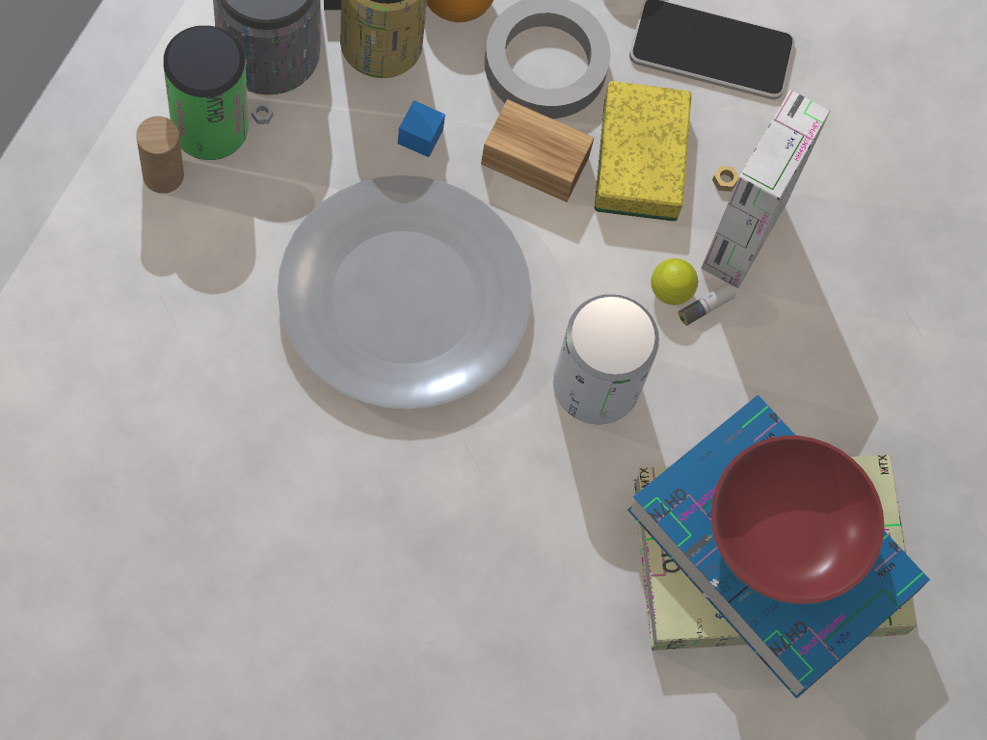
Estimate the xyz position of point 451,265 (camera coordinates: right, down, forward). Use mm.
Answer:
(-36, -89, 1842)

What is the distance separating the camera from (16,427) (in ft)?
5.790

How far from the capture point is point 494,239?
184.2cm

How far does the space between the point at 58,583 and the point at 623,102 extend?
628 millimetres

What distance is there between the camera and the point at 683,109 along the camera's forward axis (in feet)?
6.171

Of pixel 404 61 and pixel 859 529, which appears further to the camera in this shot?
pixel 404 61

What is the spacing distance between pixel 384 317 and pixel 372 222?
87mm

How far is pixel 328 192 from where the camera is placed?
186.2cm

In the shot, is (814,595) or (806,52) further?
(806,52)

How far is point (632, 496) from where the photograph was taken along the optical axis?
1.785 metres

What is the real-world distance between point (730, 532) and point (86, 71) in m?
0.688

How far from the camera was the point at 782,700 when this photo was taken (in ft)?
5.685

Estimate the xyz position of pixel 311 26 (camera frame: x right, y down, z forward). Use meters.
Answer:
(-0.152, -0.288, 1.818)

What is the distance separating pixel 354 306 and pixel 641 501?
0.301m

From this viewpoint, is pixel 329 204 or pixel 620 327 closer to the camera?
pixel 620 327

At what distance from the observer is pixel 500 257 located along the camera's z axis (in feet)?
6.030

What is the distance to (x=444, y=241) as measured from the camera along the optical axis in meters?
1.849
